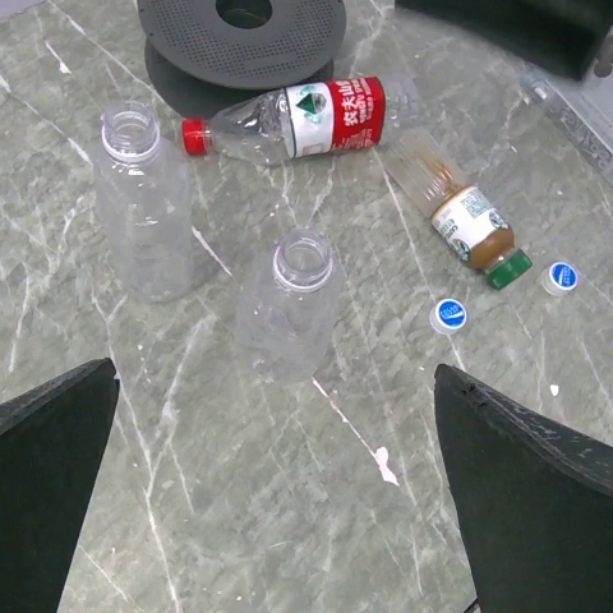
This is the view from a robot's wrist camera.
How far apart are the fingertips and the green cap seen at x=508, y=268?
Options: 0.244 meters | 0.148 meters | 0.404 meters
0.404 meters
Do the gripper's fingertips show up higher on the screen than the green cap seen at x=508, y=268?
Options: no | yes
no
